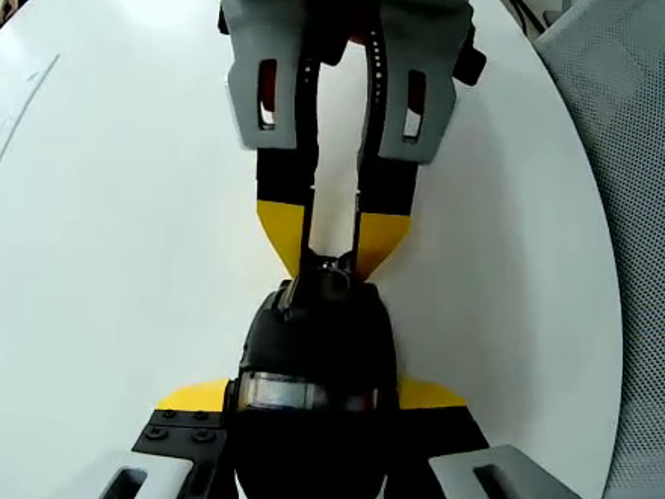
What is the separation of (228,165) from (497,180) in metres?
0.172

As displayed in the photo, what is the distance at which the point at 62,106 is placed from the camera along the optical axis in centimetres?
21.8

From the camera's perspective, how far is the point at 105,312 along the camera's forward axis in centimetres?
15.9

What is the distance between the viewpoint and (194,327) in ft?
0.520

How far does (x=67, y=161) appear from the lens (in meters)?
0.195

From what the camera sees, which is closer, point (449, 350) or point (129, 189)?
point (449, 350)

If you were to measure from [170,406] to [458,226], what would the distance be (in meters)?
0.166

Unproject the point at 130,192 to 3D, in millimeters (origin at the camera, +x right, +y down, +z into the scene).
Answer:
(-136, -36, 184)

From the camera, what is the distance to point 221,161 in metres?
0.190

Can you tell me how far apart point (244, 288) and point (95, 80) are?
0.908ft

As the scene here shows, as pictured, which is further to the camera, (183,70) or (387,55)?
(183,70)

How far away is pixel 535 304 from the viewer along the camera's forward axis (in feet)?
0.526

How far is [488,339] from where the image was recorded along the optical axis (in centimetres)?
15.5

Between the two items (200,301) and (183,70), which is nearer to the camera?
(200,301)

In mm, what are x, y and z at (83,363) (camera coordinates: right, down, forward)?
(-155, 76, 148)

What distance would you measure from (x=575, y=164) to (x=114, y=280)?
33.6 cm

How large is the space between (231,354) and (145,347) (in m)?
0.053

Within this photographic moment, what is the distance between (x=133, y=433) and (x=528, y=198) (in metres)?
0.283

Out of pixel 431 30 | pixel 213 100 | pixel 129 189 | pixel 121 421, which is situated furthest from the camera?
pixel 213 100

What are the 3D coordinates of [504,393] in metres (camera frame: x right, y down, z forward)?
(0.094, 0.081, 0.146)

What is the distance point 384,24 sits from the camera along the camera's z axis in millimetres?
85

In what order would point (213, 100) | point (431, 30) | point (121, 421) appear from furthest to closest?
point (213, 100) → point (121, 421) → point (431, 30)

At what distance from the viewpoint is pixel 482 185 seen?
184 millimetres
